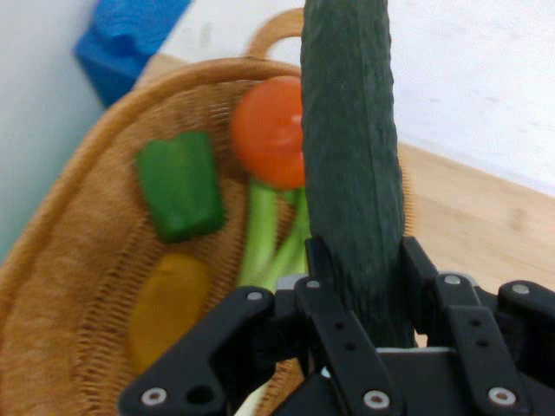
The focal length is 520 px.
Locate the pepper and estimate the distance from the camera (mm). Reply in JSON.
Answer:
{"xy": [180, 184], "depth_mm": 409}

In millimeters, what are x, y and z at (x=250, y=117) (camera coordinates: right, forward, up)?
(-21, 402, 69)

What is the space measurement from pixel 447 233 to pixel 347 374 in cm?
39.1

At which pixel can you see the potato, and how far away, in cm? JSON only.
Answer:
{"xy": [167, 305], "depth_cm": 42.6}

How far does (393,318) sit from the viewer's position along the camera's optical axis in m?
0.18

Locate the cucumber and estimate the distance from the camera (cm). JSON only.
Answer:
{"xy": [350, 156], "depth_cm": 18.8}

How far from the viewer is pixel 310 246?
7.31 inches

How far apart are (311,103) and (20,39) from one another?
48.0cm

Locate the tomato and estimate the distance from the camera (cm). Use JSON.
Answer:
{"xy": [270, 133], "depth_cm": 39.8}

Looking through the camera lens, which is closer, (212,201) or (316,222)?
(316,222)

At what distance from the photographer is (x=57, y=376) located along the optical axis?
412mm

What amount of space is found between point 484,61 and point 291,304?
1.622 feet

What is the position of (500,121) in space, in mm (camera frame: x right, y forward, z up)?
(224, 533, 86)

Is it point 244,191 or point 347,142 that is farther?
point 244,191

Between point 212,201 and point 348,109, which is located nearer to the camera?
point 348,109

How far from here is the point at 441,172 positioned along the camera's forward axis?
0.49 m

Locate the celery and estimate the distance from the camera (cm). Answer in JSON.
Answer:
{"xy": [270, 233], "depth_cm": 44.2}

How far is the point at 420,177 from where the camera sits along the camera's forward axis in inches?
19.26

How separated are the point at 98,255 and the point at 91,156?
8.4 cm

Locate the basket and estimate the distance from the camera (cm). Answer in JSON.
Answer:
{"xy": [83, 261], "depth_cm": 43.4}

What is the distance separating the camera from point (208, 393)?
0.362 feet

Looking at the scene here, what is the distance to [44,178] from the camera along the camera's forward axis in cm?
70.2

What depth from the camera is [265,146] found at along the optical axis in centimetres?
40.1
